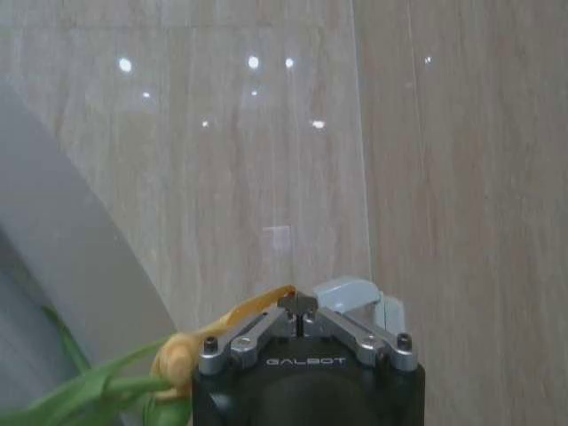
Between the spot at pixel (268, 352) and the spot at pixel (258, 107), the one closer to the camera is the spot at pixel (268, 352).
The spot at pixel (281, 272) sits 69.1 centimeters from the camera.
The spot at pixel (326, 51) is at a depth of 73.6 centimeters.
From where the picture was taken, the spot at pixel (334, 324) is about 15.0 centimeters away.
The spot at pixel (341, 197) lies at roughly 71.1 centimeters from the camera.
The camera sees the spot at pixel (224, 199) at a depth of 68.6 centimeters.
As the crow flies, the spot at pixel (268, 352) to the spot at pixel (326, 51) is 71.0 centimeters.
